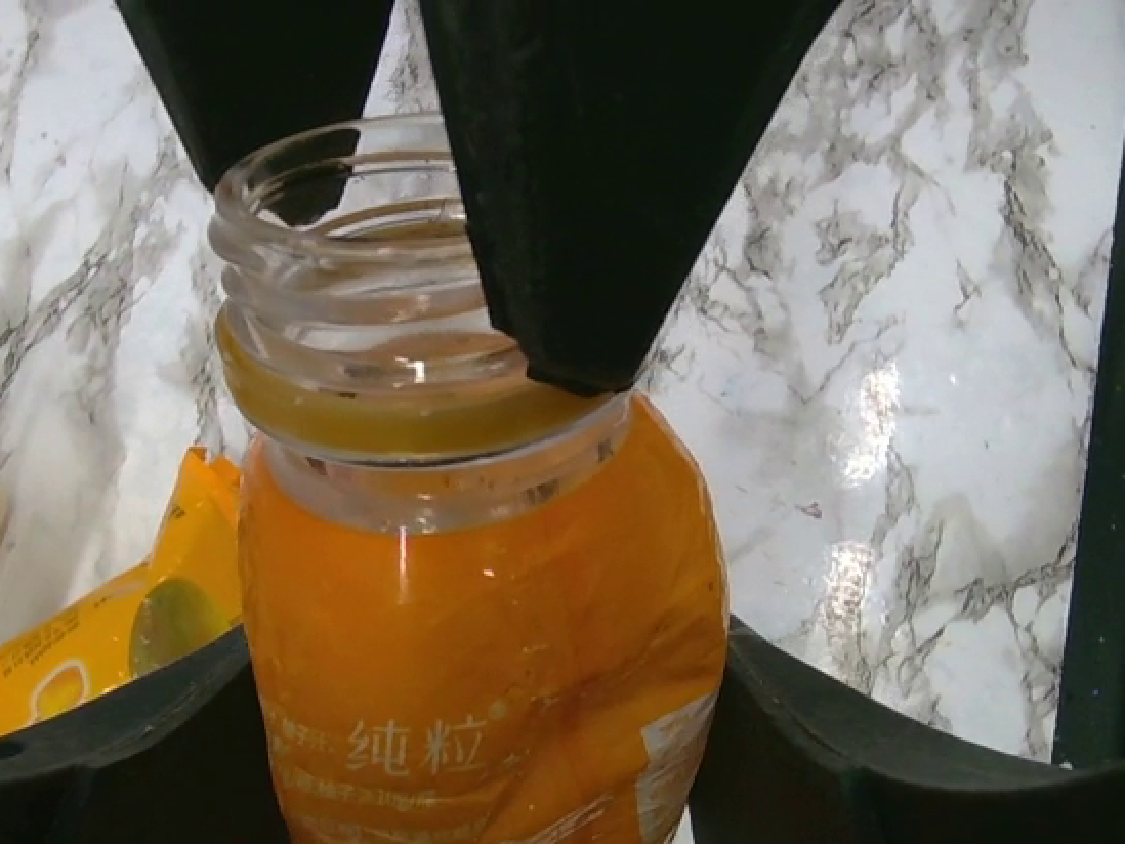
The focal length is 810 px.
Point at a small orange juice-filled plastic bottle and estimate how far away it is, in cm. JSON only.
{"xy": [482, 562], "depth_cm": 7.2}
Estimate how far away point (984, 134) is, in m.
0.389
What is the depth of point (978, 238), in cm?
37.4
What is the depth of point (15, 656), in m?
0.280
